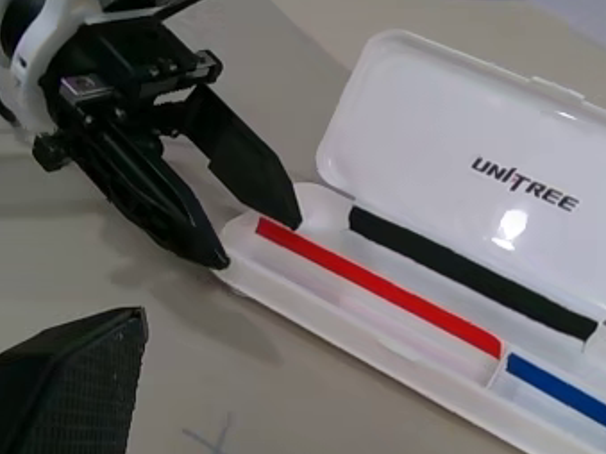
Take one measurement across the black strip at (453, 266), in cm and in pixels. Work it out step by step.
Real size: about 12.6 cm
Edge pixels: (350, 216), (590, 333)
Size in pixels = sqrt((590 - 350)^2 + (333 - 216)^2) = 267 px
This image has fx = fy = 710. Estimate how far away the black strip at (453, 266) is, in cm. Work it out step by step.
Distance = focal length * real size / size in pixels = 710 * 12.6 / 267 = 33.5 cm
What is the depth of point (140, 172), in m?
0.268
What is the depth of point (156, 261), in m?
0.326
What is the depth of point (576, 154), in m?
0.310
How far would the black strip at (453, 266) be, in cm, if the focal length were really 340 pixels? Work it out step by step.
Distance = focal length * real size / size in pixels = 340 * 12.6 / 267 = 16.0 cm
